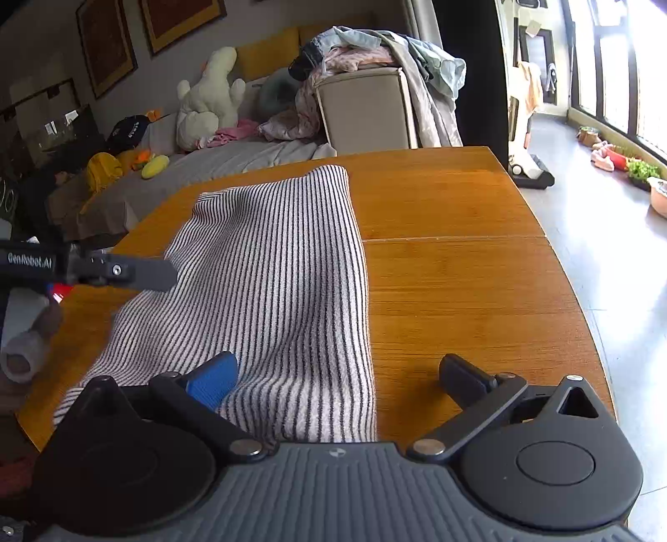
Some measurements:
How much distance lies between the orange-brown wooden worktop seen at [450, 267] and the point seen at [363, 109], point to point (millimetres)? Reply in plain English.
Straight-line distance, the orange-brown wooden worktop seen at [450, 267] to the point seen at [363, 109]: 696 millimetres.
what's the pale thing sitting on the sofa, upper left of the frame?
a white plush toy
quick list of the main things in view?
striped cloth, wooden table, gripper, sofa, plush toy, pile of laundry, plants
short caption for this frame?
Gripper over a wooden table in a living room
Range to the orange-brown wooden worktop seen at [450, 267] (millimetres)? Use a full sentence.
The orange-brown wooden worktop seen at [450, 267] appears at a camera distance of 217 millimetres.
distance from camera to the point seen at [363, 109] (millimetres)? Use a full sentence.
Seen from the camera, the point seen at [363, 109] lies at a depth of 745 millimetres.
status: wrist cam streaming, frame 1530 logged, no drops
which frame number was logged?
Frame 1530 was logged.
